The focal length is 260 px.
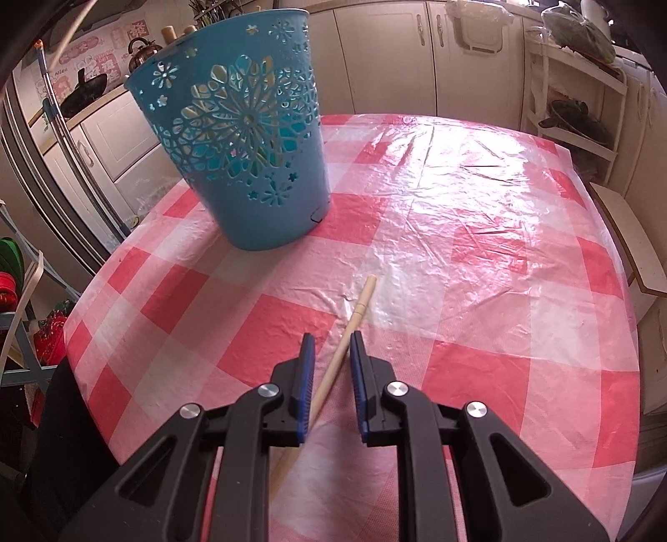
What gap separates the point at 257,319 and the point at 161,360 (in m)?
0.079

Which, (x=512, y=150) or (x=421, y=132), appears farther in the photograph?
(x=421, y=132)

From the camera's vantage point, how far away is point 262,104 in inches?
4.22

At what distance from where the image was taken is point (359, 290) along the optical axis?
0.493ft

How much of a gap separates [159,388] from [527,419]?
0.687 ft

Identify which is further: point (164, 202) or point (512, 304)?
point (164, 202)

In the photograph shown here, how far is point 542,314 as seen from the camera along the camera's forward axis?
0.360 feet

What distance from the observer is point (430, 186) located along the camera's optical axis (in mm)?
201

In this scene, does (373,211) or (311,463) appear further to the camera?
(373,211)

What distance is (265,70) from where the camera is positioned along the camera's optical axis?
0.308 feet

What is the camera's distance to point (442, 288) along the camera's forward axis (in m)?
0.139

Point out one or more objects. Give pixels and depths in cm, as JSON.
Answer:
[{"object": "pink checked tablecloth", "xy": [458, 249], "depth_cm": 15.3}]

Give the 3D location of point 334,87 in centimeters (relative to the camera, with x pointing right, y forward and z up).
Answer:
(0.3, 91.1, 85.3)

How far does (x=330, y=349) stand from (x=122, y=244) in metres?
0.313

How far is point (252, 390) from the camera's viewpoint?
0.076 meters

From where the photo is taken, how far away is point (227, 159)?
124 mm

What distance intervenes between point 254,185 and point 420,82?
3.361 feet

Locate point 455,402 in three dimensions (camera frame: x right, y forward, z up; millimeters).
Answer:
(56, 98, -56)
